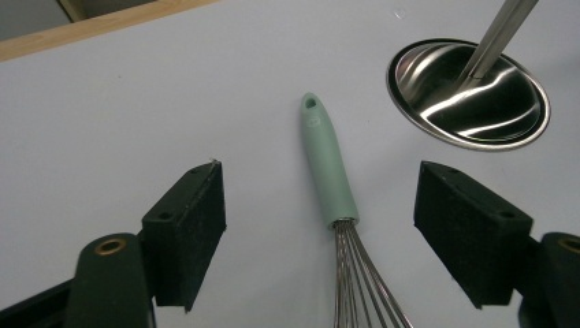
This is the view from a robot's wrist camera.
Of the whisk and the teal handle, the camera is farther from the teal handle.
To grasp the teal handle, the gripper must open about 23mm.
